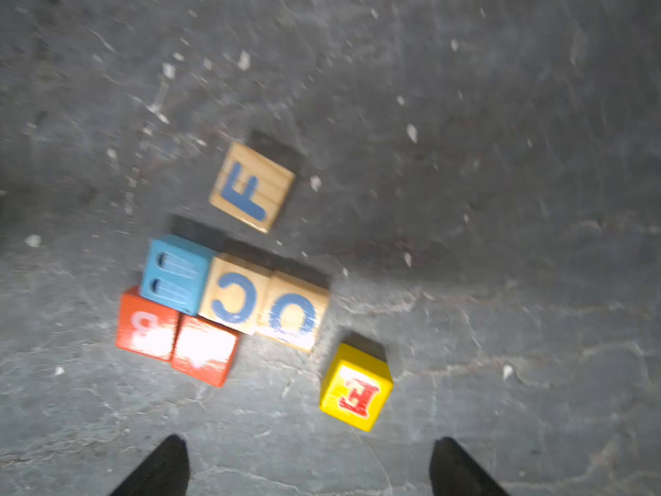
If a divider is placed between the plain wooden block at (x=239, y=280) and the yellow block at (x=358, y=378), on which side of it in the image does the yellow block at (x=358, y=378) end up, left or right?
1: right
2: left
1: right
If the gripper drifted off the yellow block at (x=358, y=378) and ended up over the plain wooden block at (x=239, y=280), which way did it drift, right or left?
1: left
2: right
1: left
